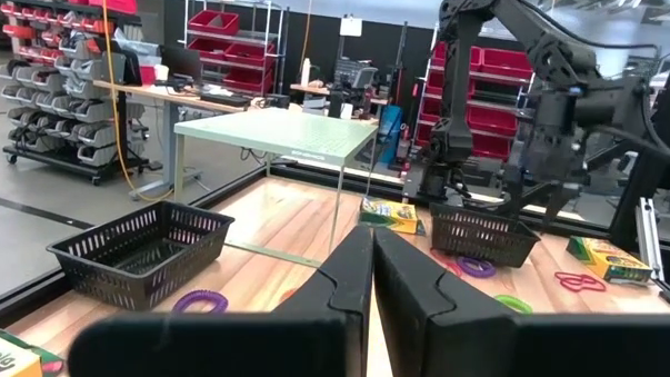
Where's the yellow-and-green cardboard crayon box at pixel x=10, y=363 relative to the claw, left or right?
Left
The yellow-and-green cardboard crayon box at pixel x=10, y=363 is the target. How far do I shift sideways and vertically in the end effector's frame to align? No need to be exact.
Left by 24 cm, down by 15 cm
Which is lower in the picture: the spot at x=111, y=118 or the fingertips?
The fingertips
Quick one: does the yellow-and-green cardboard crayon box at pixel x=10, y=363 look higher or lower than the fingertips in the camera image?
Lower
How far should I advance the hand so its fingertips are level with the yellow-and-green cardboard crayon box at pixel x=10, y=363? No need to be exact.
About 9 cm
